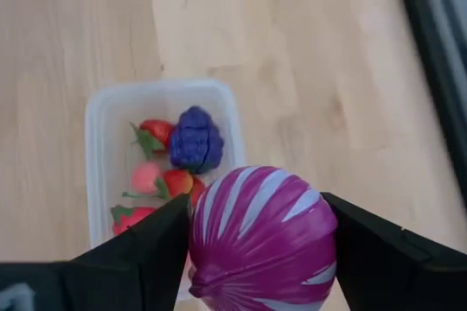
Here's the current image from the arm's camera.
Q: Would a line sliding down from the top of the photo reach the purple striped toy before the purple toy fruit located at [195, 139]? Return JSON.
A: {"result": "no"}
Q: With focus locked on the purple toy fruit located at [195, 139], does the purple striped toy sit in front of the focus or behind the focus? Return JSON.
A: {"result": "in front of the focus"}
